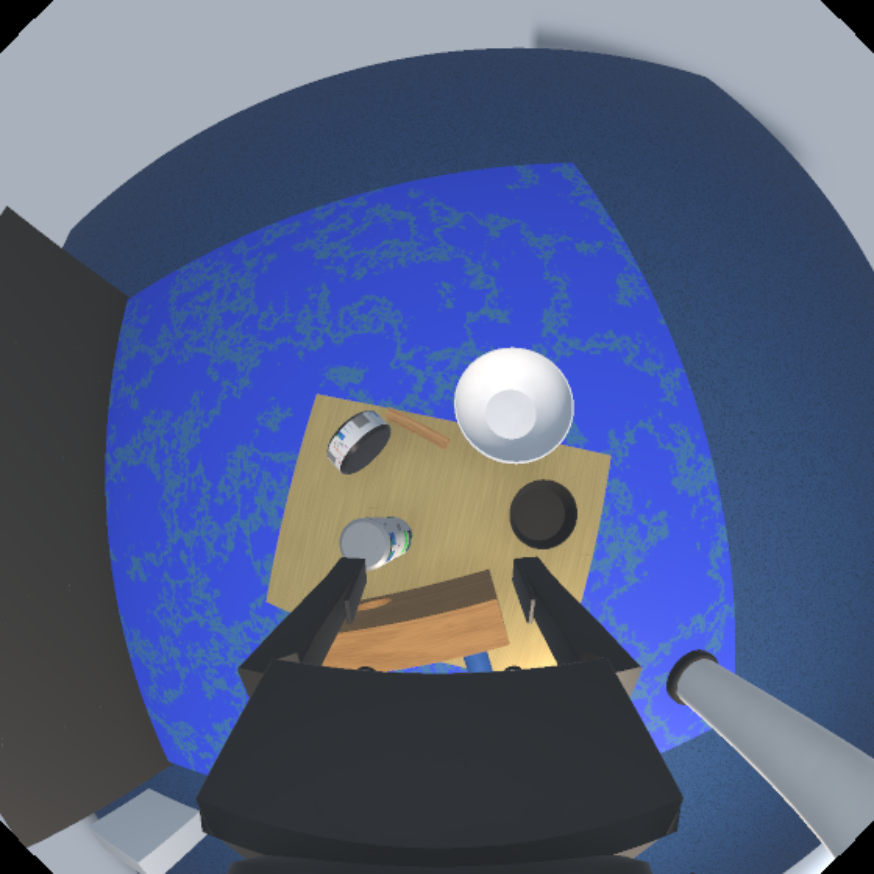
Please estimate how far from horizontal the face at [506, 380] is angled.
34°
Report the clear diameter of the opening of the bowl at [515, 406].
0.145 meters
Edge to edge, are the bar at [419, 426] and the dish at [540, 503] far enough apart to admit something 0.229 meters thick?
no
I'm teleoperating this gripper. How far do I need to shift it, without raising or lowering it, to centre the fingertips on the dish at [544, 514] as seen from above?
0.104 meters
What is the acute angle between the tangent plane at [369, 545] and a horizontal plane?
0°
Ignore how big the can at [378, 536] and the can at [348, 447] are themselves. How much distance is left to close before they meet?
0.068 meters
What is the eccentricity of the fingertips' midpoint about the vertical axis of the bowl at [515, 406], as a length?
0.172 meters
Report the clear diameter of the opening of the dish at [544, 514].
0.083 meters
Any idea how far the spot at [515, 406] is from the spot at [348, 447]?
0.228 meters
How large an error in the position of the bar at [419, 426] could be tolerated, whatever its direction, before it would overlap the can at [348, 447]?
0.010 meters
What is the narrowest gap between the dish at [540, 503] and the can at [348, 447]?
0.175 meters
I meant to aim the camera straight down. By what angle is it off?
13°
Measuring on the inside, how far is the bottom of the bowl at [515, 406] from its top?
0.051 meters
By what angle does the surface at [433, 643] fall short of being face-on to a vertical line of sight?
0°
